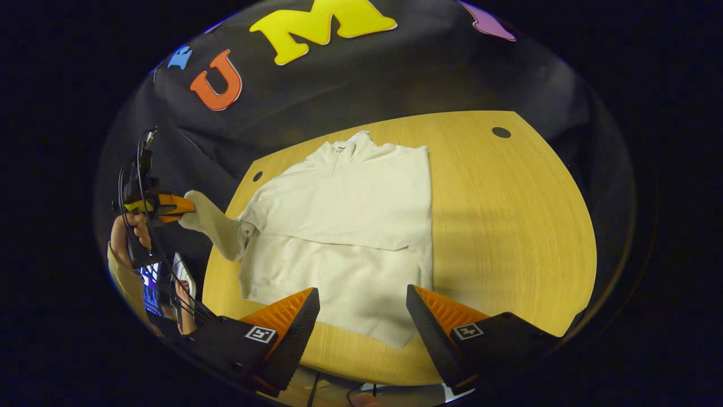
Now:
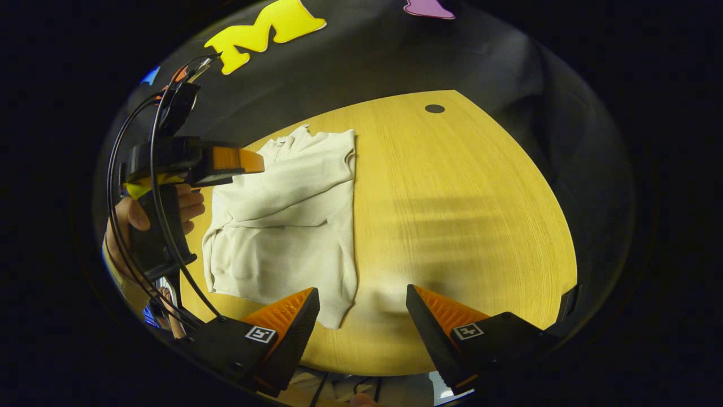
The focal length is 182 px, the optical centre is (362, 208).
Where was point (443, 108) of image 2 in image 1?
[508, 133]
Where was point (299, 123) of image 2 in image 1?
[357, 128]
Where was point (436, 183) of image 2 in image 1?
[508, 214]
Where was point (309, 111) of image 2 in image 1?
[370, 116]
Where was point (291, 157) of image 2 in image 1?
[355, 167]
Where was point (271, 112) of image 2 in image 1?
[328, 113]
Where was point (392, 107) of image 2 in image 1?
[459, 124]
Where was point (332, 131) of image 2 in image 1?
[400, 143]
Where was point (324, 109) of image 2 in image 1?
[386, 116]
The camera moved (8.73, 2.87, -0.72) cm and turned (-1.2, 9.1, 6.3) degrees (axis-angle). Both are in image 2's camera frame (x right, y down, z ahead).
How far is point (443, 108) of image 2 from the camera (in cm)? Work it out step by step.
In image 1: (508, 133)
Lens distortion: too large to triangulate
Estimated depth ≈ 39.1 cm
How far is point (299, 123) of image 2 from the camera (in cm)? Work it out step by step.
In image 1: (357, 128)
Lens distortion: too large to triangulate
Estimated depth ≈ 56.3 cm
